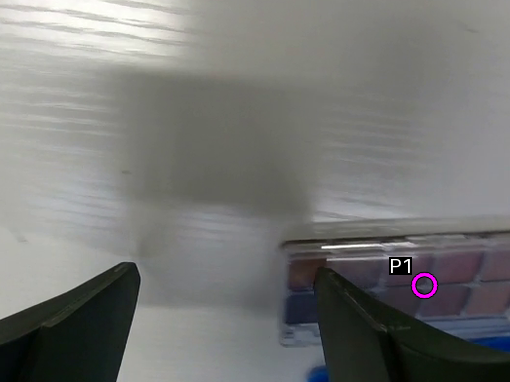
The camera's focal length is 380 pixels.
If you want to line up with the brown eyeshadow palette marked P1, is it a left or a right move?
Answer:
right
